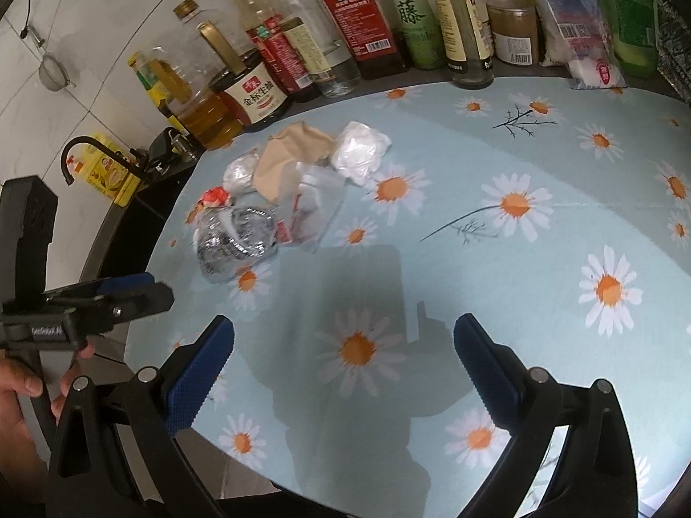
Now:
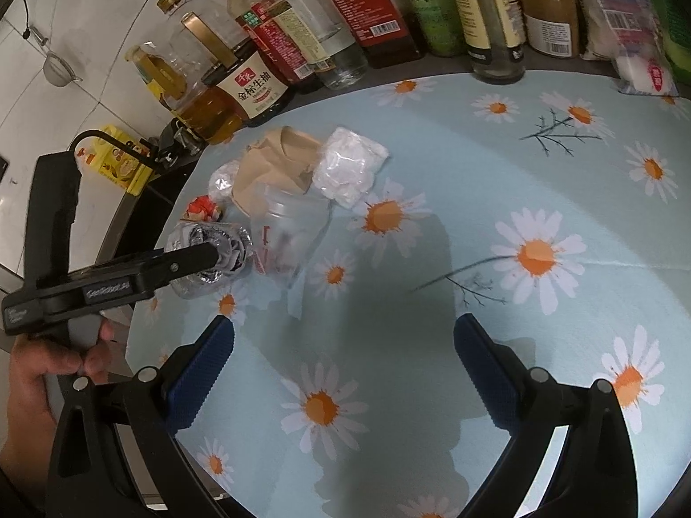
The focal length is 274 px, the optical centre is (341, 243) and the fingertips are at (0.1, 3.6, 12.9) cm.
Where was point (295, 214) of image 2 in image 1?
[324, 185]
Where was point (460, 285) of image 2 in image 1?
[461, 229]
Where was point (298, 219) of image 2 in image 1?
[325, 190]
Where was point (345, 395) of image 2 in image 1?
[380, 331]
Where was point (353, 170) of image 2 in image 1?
[366, 153]
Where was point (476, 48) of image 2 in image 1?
[455, 61]
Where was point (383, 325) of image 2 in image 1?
[404, 267]
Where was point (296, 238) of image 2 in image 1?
[316, 213]
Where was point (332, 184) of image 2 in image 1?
[349, 164]
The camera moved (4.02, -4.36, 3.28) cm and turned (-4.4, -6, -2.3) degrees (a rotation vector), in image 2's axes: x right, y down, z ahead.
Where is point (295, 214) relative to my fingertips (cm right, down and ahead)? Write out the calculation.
In image 1: (324, 185)
Lens distortion: small
Corrected for the turn = (324, 185) rotated by (4.4, 6, 2.3) degrees = (355, 163)
Shift in x = 355 - 295 = 60 px
Pixels from centre = 355 - 341 = 14 px
Depth = (focal length × move right - pixels from centre × move ahead) / shift = (274 × 4.02 - 14 × 3.28) / 60 = (1101.48 - 45.92) / 60 = 1055.56 / 60 = 17.6 cm
Right of the camera = (x - centre x) × depth / focal length = (295 - 341) × 17.6 / 274 = -3.0 cm
Down from the camera = (y - centre y) × depth / focal length = (214 - 243) × 17.6 / 274 = -1.9 cm
From the fingertips = (right, down, depth) - fingertips = (-3.0, -1.9, 17.6) - (0.1, 3.6, 12.9) = (-3.1, -5.5, 4.7) cm
Between the fingers? no
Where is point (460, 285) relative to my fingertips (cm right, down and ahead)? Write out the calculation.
In image 1: (461, 229)
Lens distortion: small
Corrected for the turn = (461, 229) rotated by (4.4, 6, 2.3) degrees = (499, 212)
Shift in y = 212 - 285 = -73 px
Pixels from centre = 212 - 243 = -31 px
Depth = (focal length × move down - pixels from centre × move ahead) / shift = (274 × (-4.36) - (-31) × 3.28) / (-73) = (-1194.64 - (-101.68)) / (-73) = -1092.96 / (-73) = 15.0 cm
Right of the camera ≈ 7.0 cm
Down from the camera ≈ 2.5 cm
From the fingertips = (right, down, depth) - fingertips = (7.0, 2.5, 15.0) - (0.1, 3.6, 12.9) = (6.9, -1.1, 2.1) cm
Between the fingers? no
